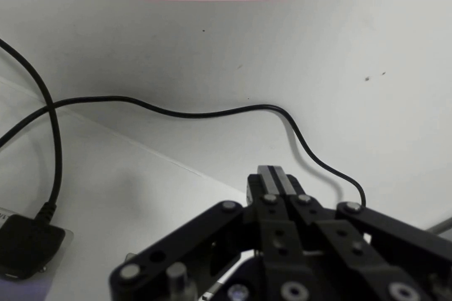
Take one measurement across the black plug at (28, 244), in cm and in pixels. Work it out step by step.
Real size ≈ 5.3 cm
Opposite edges: (17, 214), (38, 271)
Size in the image = sqrt((38 - 17)^2 + (271 - 214)^2) = 61 px
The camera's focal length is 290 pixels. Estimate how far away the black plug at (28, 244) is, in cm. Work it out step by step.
Distance = focal length * real size / size in the image = 290 * 5.3 / 61 = 25.2 cm
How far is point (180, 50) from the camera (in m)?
0.332
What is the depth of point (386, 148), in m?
0.421
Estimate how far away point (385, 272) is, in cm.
7.6
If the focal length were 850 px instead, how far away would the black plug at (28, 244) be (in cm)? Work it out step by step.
Distance = focal length * real size / size in the image = 850 * 5.3 / 61 = 73.9 cm
